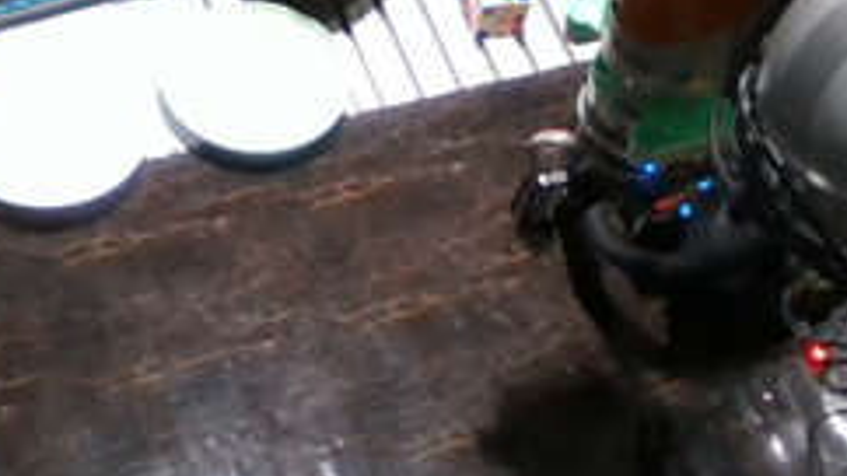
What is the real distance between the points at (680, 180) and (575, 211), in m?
0.10
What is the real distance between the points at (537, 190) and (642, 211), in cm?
13.1
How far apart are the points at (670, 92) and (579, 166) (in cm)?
13.9
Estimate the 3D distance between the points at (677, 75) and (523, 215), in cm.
22.5
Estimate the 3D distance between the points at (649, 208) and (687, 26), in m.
0.30
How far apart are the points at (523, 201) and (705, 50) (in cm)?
25.0
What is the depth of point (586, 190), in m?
1.25
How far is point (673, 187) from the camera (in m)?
1.30
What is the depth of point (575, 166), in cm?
123.8
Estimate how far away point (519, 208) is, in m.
1.28
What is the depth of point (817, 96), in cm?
85.6
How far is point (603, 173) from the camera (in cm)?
121.2
